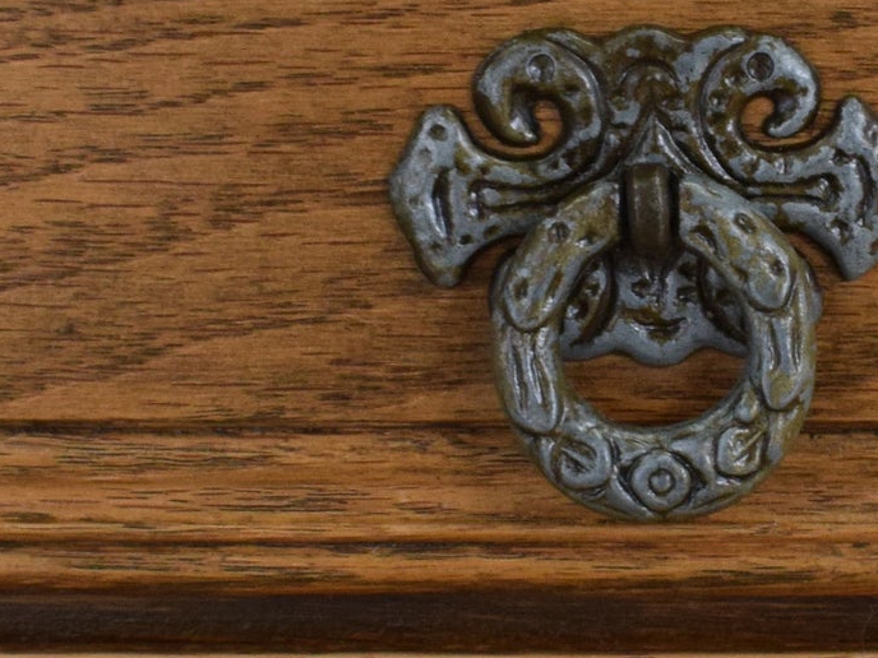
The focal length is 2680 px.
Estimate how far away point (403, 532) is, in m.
0.38
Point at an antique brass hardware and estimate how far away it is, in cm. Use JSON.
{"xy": [652, 241], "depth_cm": 35.4}
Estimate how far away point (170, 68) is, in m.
0.36
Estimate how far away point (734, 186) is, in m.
0.36
